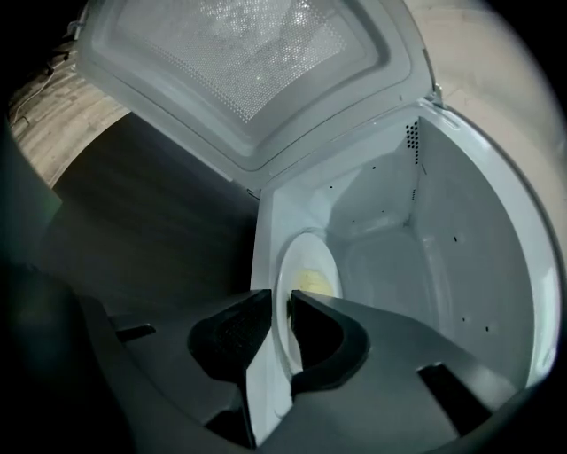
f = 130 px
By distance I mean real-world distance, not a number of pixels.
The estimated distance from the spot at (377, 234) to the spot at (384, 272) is 88 millimetres.
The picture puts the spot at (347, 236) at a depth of 304 millimetres.
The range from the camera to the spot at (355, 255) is 299 millimetres.
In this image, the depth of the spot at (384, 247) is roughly 260 millimetres.
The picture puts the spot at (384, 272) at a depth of 245 millimetres.
